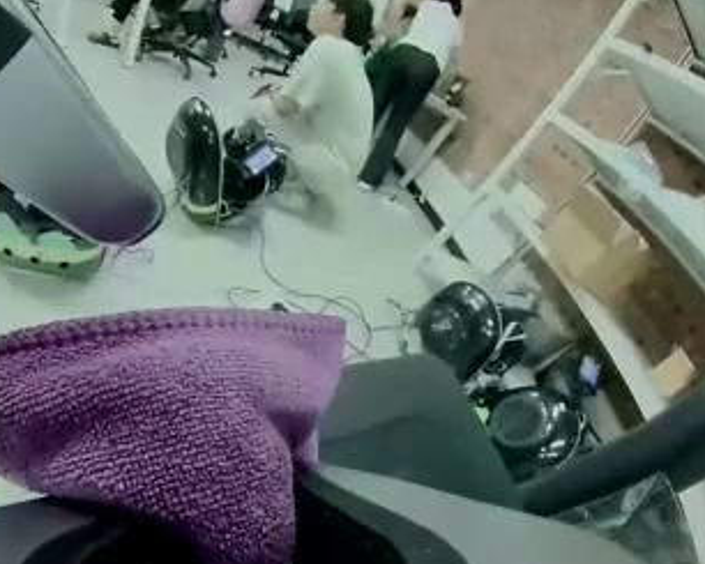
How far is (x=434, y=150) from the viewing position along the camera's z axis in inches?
112.98

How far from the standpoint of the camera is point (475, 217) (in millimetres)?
2527

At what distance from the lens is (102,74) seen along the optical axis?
1.585 m

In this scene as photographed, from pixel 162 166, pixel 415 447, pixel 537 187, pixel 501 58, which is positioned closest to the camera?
pixel 415 447

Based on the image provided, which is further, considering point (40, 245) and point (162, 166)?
point (162, 166)

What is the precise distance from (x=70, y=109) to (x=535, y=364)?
1816 mm

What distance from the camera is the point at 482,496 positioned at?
0.202 metres

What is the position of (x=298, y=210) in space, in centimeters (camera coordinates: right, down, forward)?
(-25.5, -35.0, 166.6)

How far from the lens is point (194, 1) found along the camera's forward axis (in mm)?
1855

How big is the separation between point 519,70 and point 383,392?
3.070 metres

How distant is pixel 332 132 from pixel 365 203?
86.9cm

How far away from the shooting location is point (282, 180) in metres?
1.202

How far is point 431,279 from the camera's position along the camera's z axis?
205.9 cm

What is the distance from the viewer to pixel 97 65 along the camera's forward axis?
5.347 feet

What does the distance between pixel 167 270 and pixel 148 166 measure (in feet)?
2.006

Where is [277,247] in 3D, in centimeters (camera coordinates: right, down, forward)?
(-29.5, -14.0, 136.4)

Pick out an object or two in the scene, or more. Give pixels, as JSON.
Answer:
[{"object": "cloth", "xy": [164, 410]}]

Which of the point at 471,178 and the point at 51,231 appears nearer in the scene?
the point at 51,231
